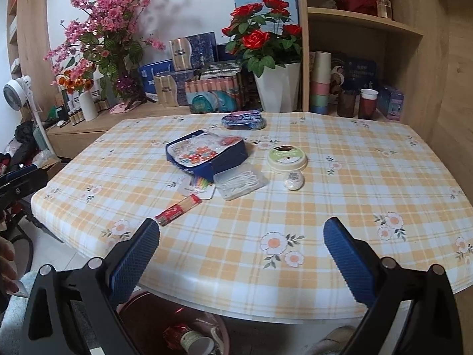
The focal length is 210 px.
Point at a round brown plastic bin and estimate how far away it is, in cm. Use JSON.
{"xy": [146, 316], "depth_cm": 36.3}
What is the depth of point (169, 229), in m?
0.31
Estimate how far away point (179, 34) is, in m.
0.92
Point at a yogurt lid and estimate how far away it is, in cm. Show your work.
Position in the image: (285, 158)
Edge pixels: (267, 160), (306, 156)
Apparent size = sqrt((306 - 267)^2 + (160 - 156)^2) = 39 px
Physical size ≈ 8.3 cm
Depth = focal length * physical size / apparent size = 210 * 8.3 / 39 = 44.7 cm
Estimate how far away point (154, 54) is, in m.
1.01
